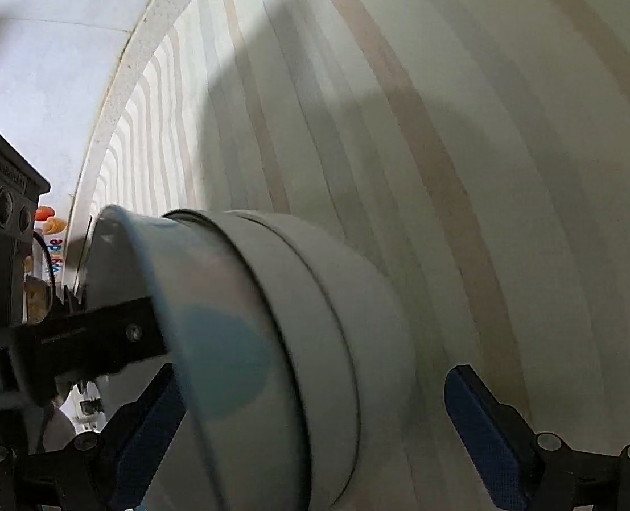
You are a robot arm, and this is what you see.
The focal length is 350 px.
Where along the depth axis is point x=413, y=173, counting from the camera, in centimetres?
12.0
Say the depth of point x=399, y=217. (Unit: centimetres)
12.5
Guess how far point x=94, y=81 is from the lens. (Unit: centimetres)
34.5
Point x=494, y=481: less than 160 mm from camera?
yes
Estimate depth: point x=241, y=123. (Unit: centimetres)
19.8
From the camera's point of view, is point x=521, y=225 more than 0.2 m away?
no
